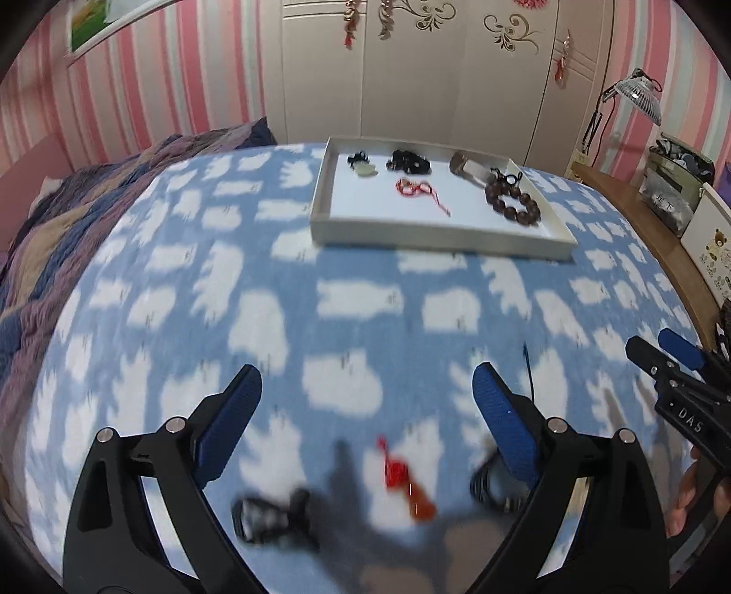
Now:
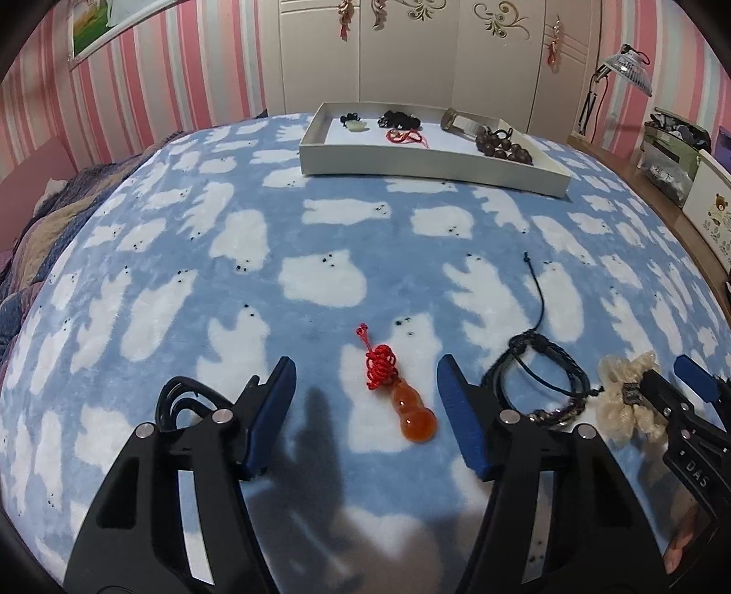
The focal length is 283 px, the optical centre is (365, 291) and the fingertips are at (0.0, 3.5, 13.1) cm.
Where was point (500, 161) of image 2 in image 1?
[509, 232]
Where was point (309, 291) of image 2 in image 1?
[333, 398]
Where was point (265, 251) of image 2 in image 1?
[285, 350]
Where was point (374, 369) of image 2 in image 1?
[391, 476]
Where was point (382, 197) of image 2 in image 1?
[394, 280]
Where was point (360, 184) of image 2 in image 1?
[371, 261]
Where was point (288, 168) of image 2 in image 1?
[296, 231]
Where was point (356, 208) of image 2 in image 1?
[369, 297]
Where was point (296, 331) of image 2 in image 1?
[325, 439]
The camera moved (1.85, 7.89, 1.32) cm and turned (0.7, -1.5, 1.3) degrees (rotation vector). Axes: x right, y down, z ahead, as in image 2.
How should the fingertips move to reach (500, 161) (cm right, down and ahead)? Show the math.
Same point in image 1: (509, 232)
Lens distortion: too large to triangulate
Estimated depth ≈ 25.8 cm
Right of the camera ≈ 14.6 cm
Down from the camera ≈ -14.1 cm
From the fingertips = (right, down, depth) - fingertips = (14.6, -14.1, 25.8) - (0.0, 3.5, 13.1) = (14.6, -17.6, 12.7) cm
Would the fingertips close on that exact spot? no
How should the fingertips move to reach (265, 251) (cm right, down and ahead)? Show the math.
Same point in image 1: (285, 350)
Lens distortion: small
Without the rotation = (285, 350) rotated by (-0.7, 1.5, -1.3) degrees = (294, 355)
Shift in y = 355 - 251 = 104 px
Pixels from centre = 355 - 291 = 64 px
Depth = (focal length · move down - pixels from centre · move ahead) / shift = (283 · 7.89 - 64 · 1.32) / 104 = (2232.87 - 84.48) / 104 = 2148.39 / 104 = 20.7 cm
Right of the camera ≈ -7.7 cm
Down from the camera ≈ -3.1 cm
From the fingertips = (right, down, depth) - fingertips = (-7.7, -3.1, 20.7) - (0.0, 3.5, 13.1) = (-7.7, -6.6, 7.6) cm
Would the fingertips close on that exact spot? no
